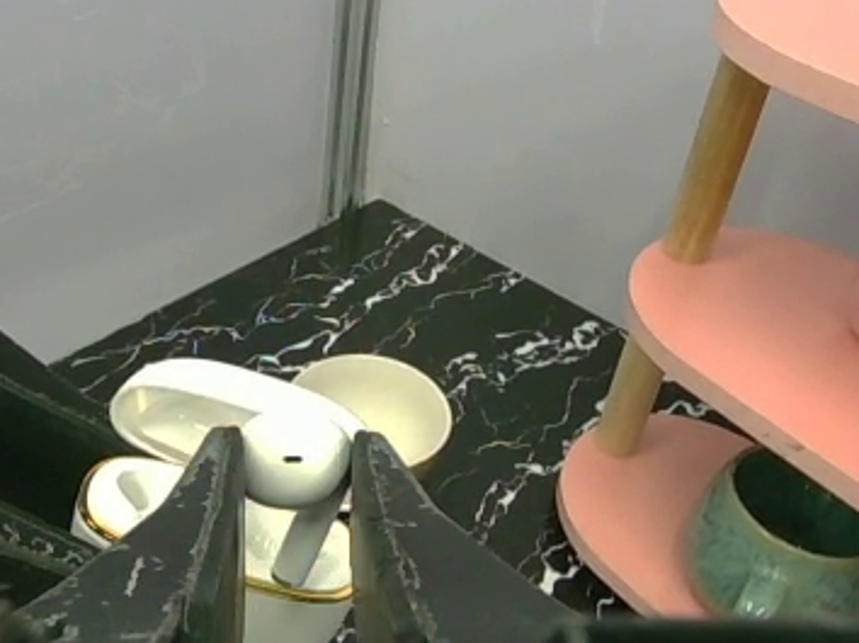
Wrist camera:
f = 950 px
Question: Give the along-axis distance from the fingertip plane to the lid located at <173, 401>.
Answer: Close to 2.0cm.

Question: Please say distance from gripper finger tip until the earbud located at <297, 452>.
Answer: 0.9cm in a straight line.

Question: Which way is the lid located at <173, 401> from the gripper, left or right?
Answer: Left, no doubt.

